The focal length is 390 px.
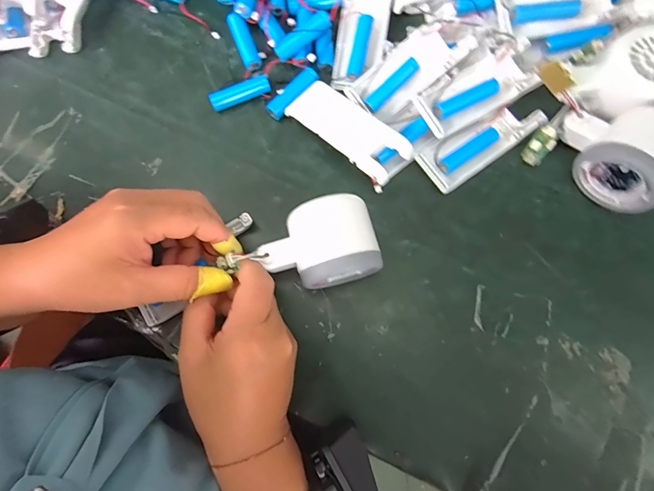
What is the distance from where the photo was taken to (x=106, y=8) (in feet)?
1.19

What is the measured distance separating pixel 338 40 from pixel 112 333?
40.4 centimetres

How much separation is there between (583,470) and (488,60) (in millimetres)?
313

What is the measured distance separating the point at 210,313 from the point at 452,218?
7.82 inches

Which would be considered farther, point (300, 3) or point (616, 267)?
point (300, 3)

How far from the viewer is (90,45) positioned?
0.35 metres

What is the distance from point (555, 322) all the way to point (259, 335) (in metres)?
0.22

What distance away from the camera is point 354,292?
303mm

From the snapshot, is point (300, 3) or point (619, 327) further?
point (300, 3)

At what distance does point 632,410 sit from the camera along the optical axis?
0.28 meters

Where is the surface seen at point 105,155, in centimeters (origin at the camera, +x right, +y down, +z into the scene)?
(-18.8, -7.6, 32.8)

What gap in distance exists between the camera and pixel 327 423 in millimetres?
285

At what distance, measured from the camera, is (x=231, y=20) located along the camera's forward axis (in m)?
0.34

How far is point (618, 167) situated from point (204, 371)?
31.4 centimetres

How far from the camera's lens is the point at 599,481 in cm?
27.4

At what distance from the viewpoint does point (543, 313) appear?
11.88 inches

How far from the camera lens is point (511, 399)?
0.945 feet

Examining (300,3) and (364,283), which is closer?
(364,283)

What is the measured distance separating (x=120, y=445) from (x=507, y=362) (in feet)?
0.90

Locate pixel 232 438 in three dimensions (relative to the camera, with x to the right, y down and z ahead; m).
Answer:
(-0.059, 0.121, 0.244)

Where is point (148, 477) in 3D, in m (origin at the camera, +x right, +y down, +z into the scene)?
(-0.110, 0.142, 0.237)
